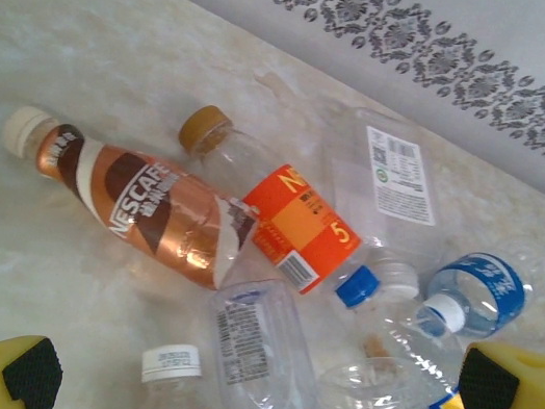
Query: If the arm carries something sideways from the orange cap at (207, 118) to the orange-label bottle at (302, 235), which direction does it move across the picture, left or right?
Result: right
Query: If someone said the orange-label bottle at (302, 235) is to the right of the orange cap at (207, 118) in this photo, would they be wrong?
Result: no
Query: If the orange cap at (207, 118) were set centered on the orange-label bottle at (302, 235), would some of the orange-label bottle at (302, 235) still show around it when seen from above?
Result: yes
